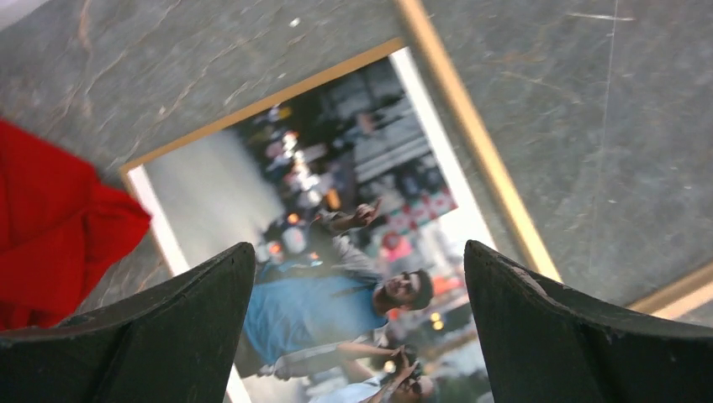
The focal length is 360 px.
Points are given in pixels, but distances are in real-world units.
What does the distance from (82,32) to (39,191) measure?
162 mm

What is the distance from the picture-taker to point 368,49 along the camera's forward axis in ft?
1.19

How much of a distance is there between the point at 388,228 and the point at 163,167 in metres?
0.23

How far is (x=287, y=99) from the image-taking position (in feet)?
1.17

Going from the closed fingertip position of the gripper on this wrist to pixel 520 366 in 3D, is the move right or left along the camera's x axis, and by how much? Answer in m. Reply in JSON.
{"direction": "right", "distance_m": 0.044}

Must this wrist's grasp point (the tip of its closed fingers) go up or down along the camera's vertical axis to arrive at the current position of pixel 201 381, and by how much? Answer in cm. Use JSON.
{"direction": "down", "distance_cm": 3.1}

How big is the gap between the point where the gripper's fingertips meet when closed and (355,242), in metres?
0.21

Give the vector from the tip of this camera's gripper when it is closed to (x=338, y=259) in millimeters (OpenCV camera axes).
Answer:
(-21, 38, 208)

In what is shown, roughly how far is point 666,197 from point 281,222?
39.1cm

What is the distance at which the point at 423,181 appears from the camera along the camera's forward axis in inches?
14.12

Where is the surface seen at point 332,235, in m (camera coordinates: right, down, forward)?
(-0.029, 0.032, 0.357)

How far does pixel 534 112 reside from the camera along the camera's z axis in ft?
1.20

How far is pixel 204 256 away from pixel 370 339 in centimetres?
18.1

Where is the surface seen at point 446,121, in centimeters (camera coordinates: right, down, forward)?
(8.4, -8.1, 36.2)

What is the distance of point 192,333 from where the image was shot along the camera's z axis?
0.09 m

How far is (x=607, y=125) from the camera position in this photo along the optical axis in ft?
1.21

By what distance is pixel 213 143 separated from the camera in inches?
13.95

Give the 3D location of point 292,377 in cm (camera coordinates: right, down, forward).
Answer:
(-6.9, 17.2, 35.5)

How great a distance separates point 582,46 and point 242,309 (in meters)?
0.41

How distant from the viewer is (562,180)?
0.37m

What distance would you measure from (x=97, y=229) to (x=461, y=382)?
1.227ft

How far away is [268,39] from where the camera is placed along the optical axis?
0.36 metres
